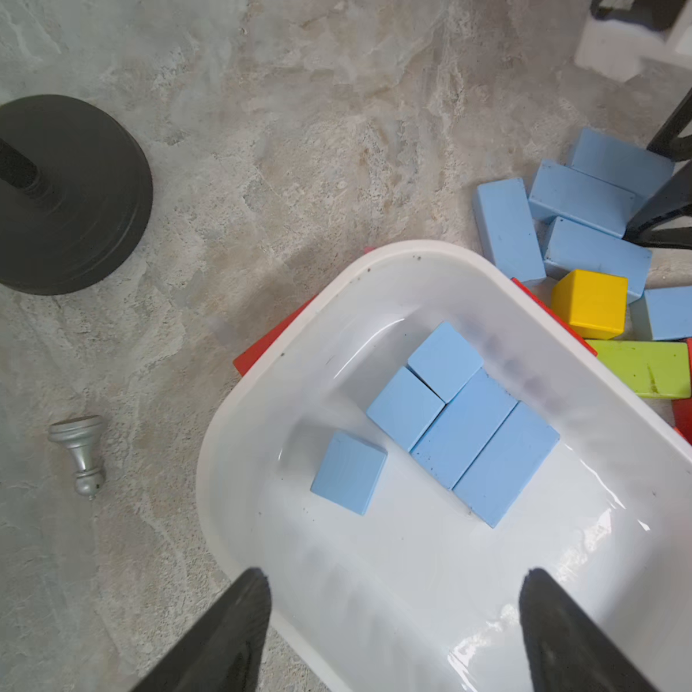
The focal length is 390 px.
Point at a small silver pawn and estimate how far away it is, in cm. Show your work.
Pixel: (81, 453)
Edges: (74, 419), (79, 493)
Size in the image = √((79 − 74)² + (493 − 419)²) = 74 px
Physical size ≈ 3.8 cm
Distance from the camera = focal length × physical size ÷ size in the image = 390 × 3.8 ÷ 74 = 20.0 cm
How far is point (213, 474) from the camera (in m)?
0.154
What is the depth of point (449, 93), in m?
0.249
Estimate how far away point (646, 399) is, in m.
0.228
